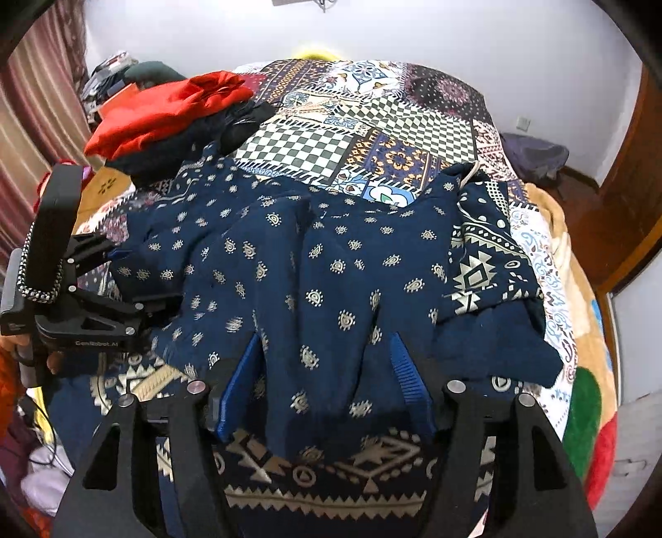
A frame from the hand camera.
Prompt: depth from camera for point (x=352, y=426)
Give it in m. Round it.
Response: It's 0.09 m away.

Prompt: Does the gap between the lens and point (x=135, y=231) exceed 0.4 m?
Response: no

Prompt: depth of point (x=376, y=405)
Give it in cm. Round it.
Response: The depth is 10 cm.

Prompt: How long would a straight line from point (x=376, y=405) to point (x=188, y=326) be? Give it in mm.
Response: approx 132 mm

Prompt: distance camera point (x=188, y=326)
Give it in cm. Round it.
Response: 16 cm.

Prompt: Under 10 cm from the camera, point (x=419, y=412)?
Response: yes

